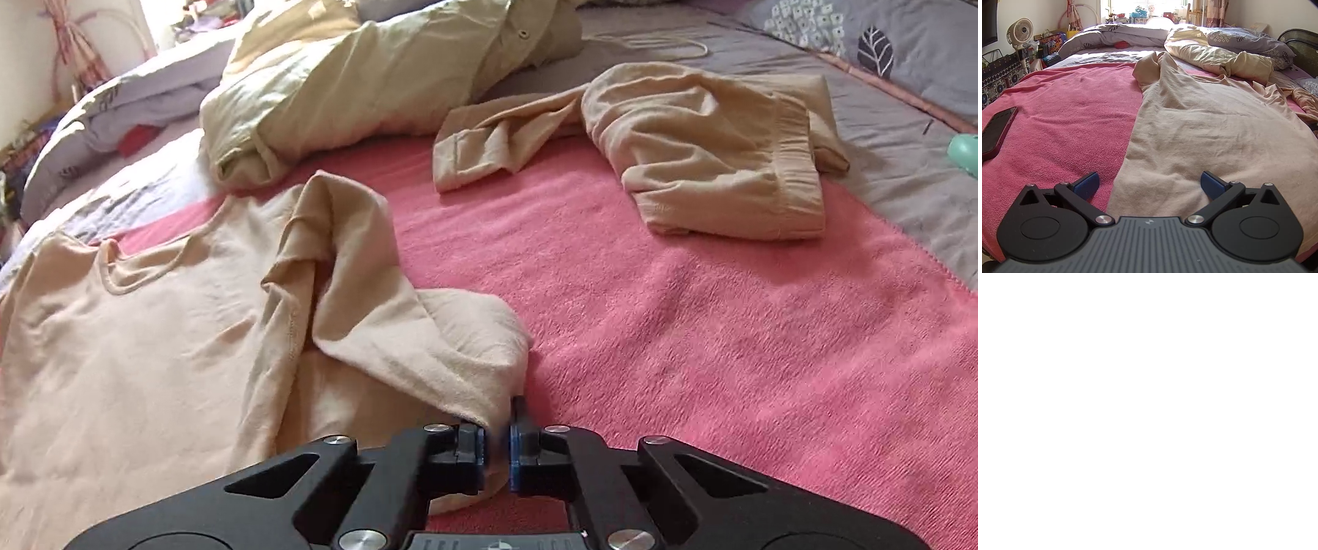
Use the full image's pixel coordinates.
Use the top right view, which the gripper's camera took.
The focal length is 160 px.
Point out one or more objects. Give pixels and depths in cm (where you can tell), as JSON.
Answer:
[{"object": "beige shirt", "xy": [1213, 130], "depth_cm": 20.4}, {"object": "pink blanket", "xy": [1066, 126], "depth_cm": 20.9}, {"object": "dark phone", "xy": [998, 131]}]

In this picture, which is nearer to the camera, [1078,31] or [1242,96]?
[1242,96]

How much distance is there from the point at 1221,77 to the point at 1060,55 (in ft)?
3.543

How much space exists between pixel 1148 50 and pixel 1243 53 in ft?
1.748

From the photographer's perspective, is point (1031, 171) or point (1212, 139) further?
point (1212, 139)

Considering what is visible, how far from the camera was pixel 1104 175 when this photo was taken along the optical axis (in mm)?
144

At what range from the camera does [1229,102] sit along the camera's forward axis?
0.964 ft

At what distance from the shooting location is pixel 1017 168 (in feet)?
0.440

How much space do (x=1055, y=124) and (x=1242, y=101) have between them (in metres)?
0.376

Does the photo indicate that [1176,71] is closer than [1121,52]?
Yes

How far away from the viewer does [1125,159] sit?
156 mm

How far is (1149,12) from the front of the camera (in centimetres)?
226.6

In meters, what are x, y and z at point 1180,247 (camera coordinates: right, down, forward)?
(0.011, 0.039, 0.045)

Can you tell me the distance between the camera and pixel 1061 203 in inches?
3.13

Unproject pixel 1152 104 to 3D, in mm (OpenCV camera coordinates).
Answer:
(2, -52, 249)

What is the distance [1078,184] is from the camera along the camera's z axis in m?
0.100

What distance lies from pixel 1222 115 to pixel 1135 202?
20.5cm

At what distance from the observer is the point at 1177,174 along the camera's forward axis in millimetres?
142
